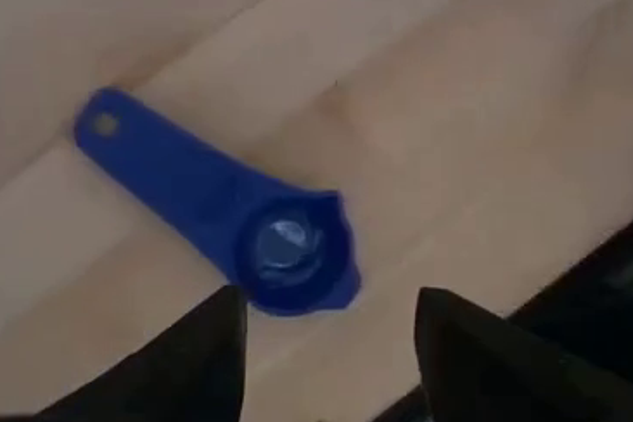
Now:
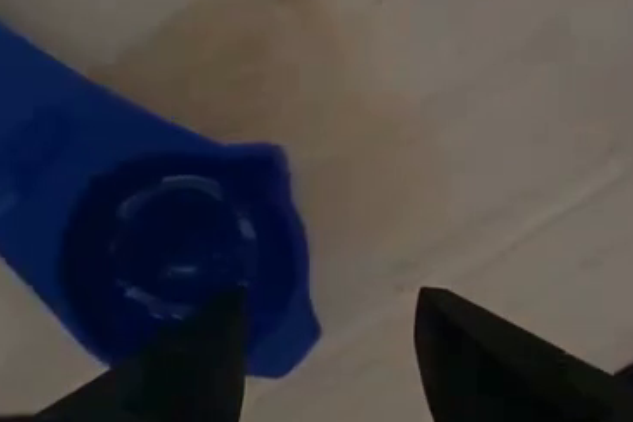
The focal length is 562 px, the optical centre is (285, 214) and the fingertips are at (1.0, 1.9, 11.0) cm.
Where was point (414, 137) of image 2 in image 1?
[401, 174]
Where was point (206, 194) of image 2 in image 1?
[301, 217]
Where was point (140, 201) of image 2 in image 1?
[270, 223]
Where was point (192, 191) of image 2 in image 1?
[295, 216]
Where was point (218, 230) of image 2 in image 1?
[312, 231]
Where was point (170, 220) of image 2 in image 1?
[286, 229]
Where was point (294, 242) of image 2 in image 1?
[353, 232]
